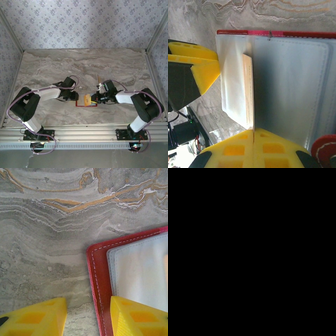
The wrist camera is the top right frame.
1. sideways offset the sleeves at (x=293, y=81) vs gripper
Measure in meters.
Right 0.024 meters
